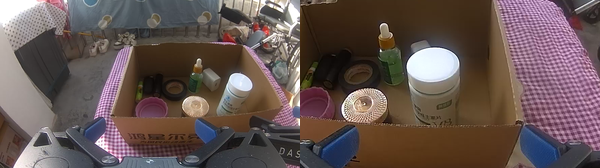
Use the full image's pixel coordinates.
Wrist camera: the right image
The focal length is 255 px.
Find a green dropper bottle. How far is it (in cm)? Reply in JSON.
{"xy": [390, 60], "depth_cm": 33.2}
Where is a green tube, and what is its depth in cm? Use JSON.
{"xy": [308, 76], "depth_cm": 37.0}
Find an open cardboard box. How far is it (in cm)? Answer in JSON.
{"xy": [409, 147], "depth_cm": 20.5}
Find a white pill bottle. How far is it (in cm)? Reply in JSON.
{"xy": [434, 86], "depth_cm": 22.6}
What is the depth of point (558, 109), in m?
0.31
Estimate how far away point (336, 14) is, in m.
0.36
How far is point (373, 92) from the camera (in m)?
0.30
